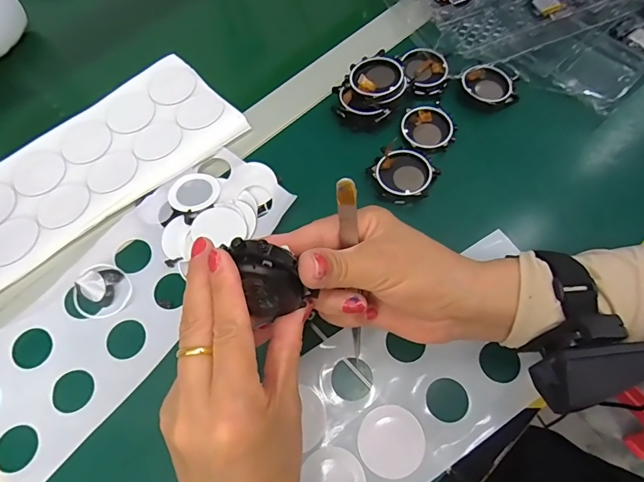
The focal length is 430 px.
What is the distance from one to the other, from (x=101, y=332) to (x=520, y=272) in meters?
0.290

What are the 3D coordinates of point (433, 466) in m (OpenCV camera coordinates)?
(0.072, 0.145, 0.272)

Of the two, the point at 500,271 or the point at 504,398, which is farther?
the point at 504,398

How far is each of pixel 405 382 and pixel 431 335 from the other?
0.069 m

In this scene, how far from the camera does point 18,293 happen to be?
13.39 inches

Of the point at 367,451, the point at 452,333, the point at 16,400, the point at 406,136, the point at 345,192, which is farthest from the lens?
the point at 406,136

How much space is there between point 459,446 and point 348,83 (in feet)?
0.947

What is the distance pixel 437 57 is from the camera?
1.302 feet

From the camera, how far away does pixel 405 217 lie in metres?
0.853

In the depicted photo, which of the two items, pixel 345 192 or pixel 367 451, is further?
pixel 367 451

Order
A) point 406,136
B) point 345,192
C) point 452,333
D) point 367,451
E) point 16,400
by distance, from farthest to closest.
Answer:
point 406,136 > point 16,400 > point 367,451 > point 452,333 > point 345,192

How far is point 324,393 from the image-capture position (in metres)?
0.294

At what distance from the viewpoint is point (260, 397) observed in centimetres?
18.3

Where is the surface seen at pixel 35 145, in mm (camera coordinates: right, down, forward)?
(-254, -84, 393)

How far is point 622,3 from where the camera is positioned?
16.16 inches

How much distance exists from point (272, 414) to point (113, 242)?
0.754 feet

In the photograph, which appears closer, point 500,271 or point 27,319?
point 500,271

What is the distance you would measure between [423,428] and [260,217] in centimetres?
19.4

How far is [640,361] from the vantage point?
8.79 inches

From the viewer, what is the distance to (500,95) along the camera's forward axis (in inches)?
14.81

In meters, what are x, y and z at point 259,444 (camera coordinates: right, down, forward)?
(-0.026, 0.087, 0.183)

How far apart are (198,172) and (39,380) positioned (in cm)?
19.0

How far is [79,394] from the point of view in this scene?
30.6 centimetres
